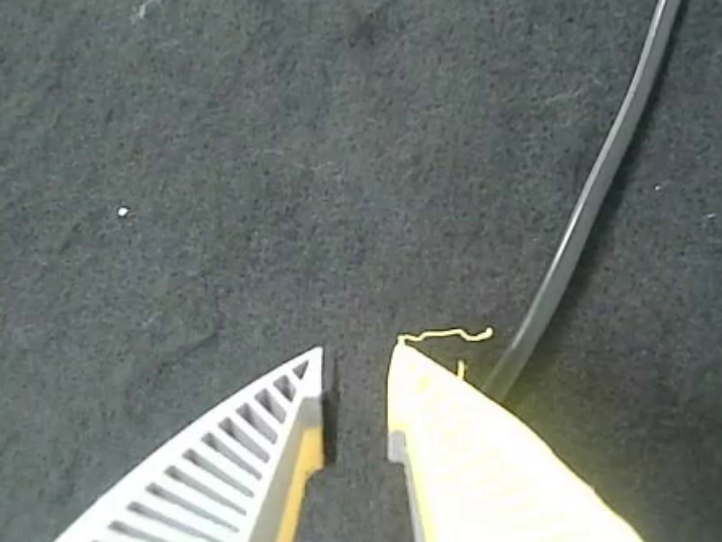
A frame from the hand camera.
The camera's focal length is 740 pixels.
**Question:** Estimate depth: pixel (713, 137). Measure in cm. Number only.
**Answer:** 14.1

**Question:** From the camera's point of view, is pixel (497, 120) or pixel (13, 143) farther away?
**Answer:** pixel (13, 143)

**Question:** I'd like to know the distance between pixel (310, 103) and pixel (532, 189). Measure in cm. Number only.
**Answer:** 5.3

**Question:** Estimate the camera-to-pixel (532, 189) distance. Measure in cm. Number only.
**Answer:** 14.8

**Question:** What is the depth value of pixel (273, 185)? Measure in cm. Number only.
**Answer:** 16.3

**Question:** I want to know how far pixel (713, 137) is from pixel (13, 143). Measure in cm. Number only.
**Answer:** 15.8

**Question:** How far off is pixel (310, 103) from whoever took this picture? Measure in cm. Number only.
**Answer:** 16.4

